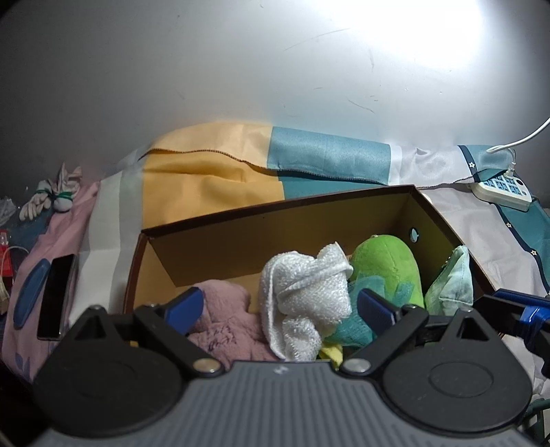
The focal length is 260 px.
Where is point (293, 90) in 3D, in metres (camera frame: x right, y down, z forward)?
(0.017, -0.248, 0.415)

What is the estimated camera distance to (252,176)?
43.7 cm

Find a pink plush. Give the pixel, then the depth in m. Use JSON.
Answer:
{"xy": [223, 319], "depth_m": 0.197}

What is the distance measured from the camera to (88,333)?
67 millimetres

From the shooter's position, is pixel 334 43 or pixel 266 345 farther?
pixel 334 43

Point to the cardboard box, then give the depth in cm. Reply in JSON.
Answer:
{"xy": [220, 241], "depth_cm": 27.7}

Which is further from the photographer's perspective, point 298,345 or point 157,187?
point 157,187

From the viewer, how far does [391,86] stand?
405 millimetres

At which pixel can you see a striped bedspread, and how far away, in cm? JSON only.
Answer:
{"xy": [213, 171], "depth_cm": 41.1}

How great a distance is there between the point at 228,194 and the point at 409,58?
16.71 inches

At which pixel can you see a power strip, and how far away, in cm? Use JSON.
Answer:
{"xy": [502, 192], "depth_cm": 39.4}

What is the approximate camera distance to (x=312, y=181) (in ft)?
1.463

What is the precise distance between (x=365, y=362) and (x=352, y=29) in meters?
0.478

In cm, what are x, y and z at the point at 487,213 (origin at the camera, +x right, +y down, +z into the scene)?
(40.1, -3.1, 38.6)

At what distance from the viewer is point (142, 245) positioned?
0.763 ft

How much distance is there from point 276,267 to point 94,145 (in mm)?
533

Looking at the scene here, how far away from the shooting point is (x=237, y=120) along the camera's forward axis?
448mm

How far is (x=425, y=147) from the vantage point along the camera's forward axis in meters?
0.491

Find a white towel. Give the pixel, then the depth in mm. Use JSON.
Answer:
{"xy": [302, 295], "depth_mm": 180}

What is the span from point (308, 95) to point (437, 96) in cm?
27.6

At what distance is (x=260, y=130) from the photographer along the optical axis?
17.41 inches

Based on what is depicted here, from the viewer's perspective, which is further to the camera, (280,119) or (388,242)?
(280,119)

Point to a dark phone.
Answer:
[57, 295]
